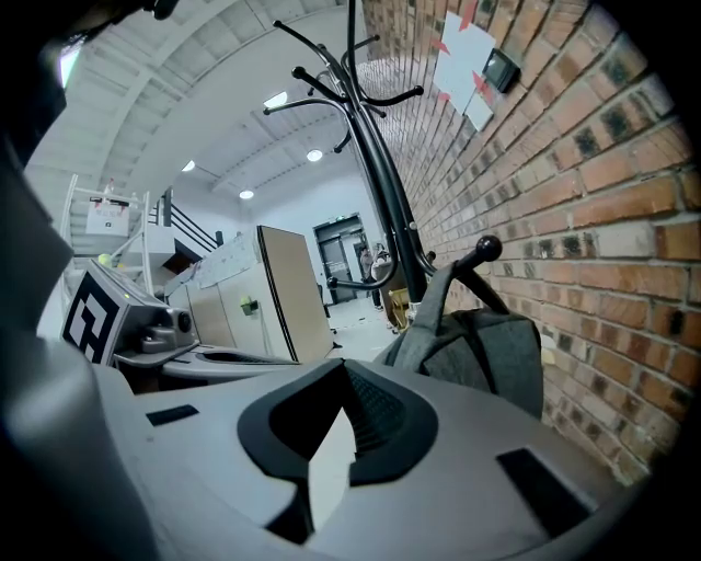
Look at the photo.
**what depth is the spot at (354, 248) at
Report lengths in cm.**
around 513cm

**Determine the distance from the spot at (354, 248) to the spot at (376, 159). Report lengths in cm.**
around 498cm

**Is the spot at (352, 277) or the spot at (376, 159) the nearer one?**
the spot at (376, 159)

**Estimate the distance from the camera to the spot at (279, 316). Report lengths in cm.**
around 156cm

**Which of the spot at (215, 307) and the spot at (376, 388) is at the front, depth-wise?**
the spot at (376, 388)

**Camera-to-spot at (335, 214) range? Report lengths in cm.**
around 494cm

